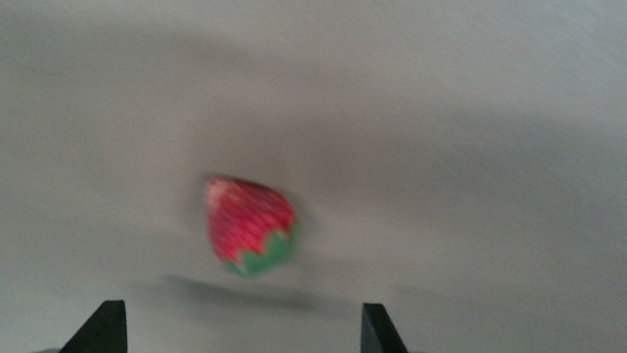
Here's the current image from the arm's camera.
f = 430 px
the strawberry width, estimated ... 0.030 m
the strawberry depth ... 0.138 m
